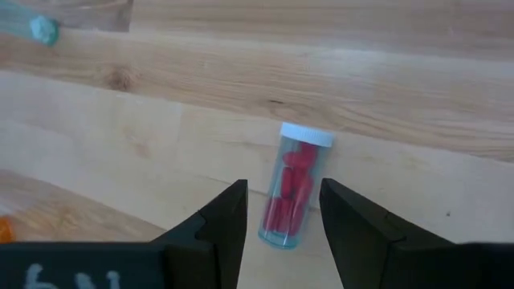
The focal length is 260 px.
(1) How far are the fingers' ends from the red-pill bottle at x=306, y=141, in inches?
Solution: The gap from the gripper tips to the red-pill bottle is around 1.0 inches.
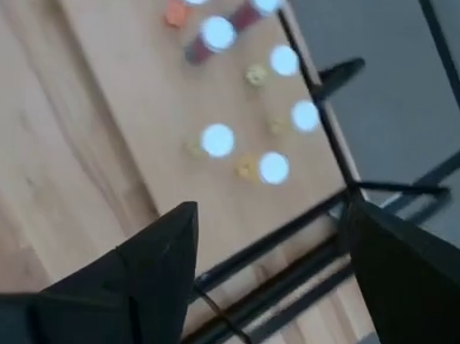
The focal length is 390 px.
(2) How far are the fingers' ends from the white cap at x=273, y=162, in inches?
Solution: The gap from the gripper tips to the white cap at x=273, y=162 is around 8.4 inches.
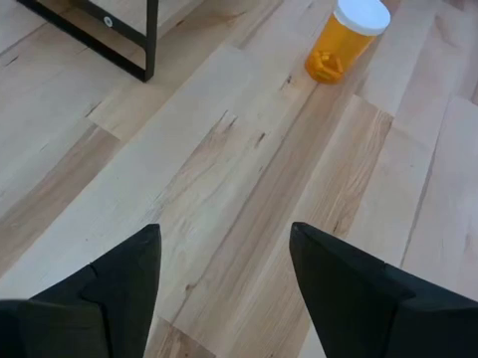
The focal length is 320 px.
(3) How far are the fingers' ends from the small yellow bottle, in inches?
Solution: The gap from the gripper tips to the small yellow bottle is around 9.1 inches.
